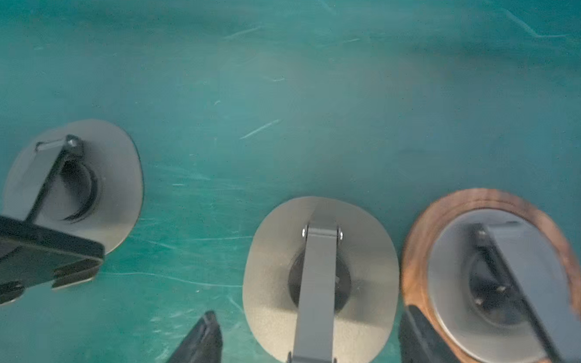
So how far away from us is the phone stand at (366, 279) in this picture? approx. 16.1 cm
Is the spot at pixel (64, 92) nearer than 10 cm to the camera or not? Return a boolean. false
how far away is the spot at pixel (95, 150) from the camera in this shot approx. 18.4 cm
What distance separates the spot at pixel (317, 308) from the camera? approx. 11.9 cm
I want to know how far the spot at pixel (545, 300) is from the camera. approx. 11.7 cm
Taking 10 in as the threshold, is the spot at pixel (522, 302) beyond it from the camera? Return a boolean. false
